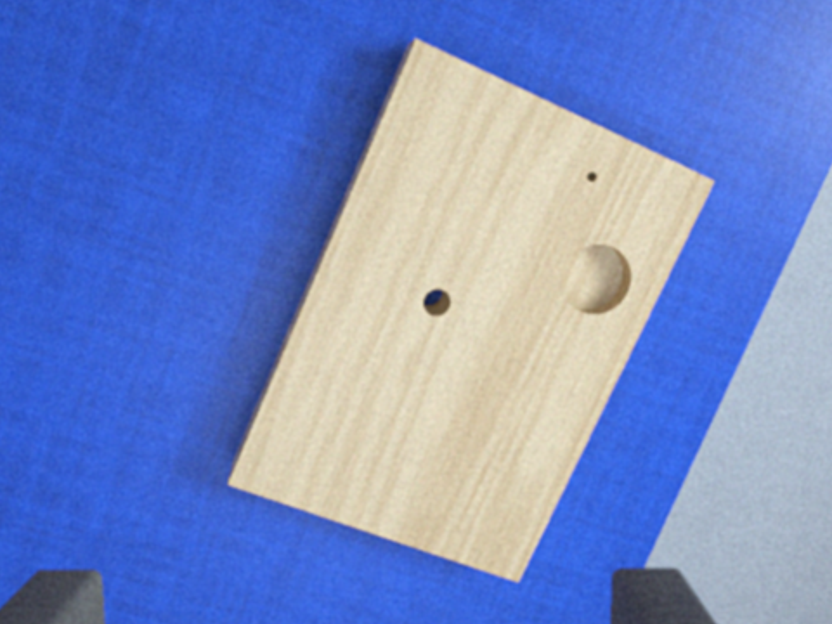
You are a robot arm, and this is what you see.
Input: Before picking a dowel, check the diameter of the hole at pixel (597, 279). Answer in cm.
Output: 3.4 cm
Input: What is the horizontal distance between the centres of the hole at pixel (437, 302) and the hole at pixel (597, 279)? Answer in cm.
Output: 7.7 cm
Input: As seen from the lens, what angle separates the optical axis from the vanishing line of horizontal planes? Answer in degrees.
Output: 74 degrees
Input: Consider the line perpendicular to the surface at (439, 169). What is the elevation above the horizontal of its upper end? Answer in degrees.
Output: 90 degrees
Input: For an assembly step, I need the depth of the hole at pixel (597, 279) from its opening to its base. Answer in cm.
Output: 1.1 cm
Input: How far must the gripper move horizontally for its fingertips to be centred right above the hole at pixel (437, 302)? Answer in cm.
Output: 5.3 cm
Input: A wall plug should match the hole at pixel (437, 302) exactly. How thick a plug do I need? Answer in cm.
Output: 1.3 cm
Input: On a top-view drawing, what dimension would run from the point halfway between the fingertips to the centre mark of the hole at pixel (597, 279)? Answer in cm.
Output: 12.9 cm
